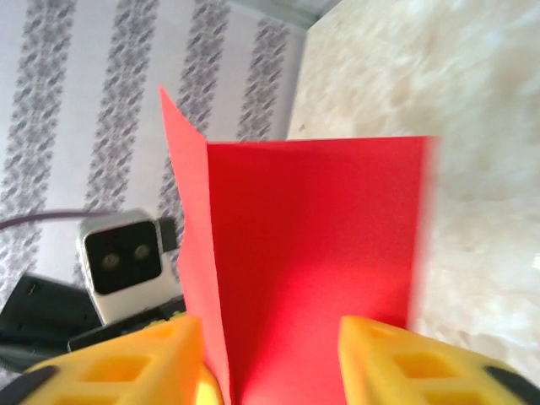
What three-part shift, in the hand's frame, reaches the red paper near 300,234?
(A) right 0.8 cm, up 2.5 cm, forward 1.1 cm (B) right 0.8 cm, down 2.5 cm, forward 1.1 cm
(A) right 0.8 cm, up 2.5 cm, forward 1.1 cm
